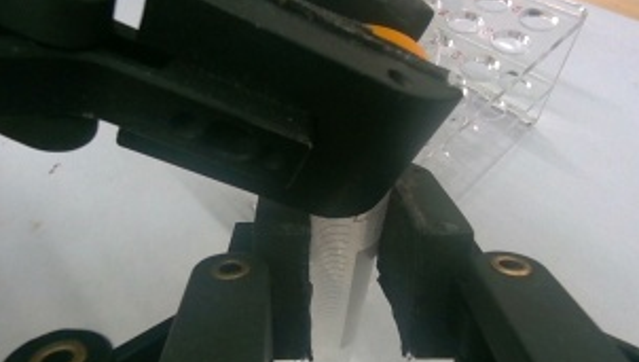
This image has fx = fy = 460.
Depth reading at the spot at (94, 301) in cm? Spell it out.

twenty-one centimetres

Which is nearer to us in this shot, the spot at (498, 66) or the spot at (92, 219)?

the spot at (498, 66)

What's the z-distance of the spot at (595, 282) from the camera in cm? Spell it out.

twenty-one centimetres

Give the depth of the spot at (223, 286) relative to the camera. Give it in cm. Spell it out.

seven centimetres

For this photo, is the spot at (119, 189) or the spot at (178, 335) closer to the camera?

the spot at (178, 335)

Roughly how far is the spot at (498, 66) from the spot at (119, 189) in the actual scene in cm? Spell it out.

twenty centimetres

How far would I have to move to get from the spot at (595, 282) to the spot at (223, 286) in a straight line in cm? Spell it out.

twenty centimetres

